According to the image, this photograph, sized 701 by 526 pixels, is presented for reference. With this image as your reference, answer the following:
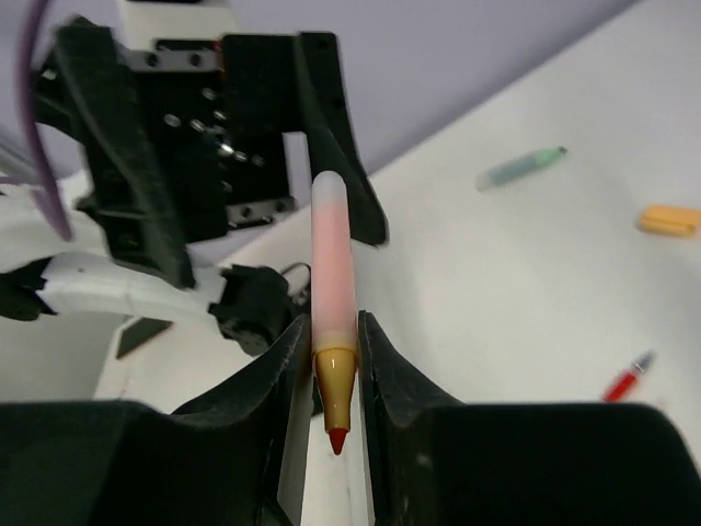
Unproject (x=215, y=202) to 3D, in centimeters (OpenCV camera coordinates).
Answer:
(-7.1, -3.3, 22.2)

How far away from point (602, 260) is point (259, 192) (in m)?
0.322

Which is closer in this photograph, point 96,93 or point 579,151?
point 96,93

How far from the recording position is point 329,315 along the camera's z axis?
0.431ft

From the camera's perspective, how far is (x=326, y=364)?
12.2cm

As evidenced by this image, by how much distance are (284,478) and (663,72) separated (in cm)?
57.4

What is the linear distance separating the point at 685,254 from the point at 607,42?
328mm

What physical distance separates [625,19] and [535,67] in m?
0.115

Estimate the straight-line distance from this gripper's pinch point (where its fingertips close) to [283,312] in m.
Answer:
0.337

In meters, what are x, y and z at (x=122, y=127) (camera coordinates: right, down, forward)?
(-0.091, -0.055, 0.170)

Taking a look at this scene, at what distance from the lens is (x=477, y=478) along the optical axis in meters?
0.030

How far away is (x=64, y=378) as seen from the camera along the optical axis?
1083 millimetres

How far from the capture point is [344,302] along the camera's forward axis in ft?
0.444

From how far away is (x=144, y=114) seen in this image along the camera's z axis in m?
0.200

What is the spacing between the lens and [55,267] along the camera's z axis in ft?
1.484

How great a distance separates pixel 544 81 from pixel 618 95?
0.109 metres

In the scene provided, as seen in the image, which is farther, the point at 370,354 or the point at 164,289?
the point at 164,289

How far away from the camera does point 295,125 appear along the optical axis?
0.233 meters

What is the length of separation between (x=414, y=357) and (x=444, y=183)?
24.6 cm

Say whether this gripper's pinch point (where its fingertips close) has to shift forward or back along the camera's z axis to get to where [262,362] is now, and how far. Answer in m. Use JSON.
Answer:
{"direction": "back", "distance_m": 0.050}

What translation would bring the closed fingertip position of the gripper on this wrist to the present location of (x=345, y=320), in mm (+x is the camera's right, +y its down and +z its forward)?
(3, -3, -18)

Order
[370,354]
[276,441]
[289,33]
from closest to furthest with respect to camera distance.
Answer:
[276,441] → [370,354] → [289,33]

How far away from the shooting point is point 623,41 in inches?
20.38

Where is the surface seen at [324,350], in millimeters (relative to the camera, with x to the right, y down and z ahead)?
(-8, 24, 124)

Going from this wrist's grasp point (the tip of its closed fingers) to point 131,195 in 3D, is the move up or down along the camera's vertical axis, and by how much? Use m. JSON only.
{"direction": "up", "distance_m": 0.051}

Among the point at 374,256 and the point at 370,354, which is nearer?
the point at 370,354

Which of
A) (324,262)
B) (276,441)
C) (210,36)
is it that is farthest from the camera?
(210,36)
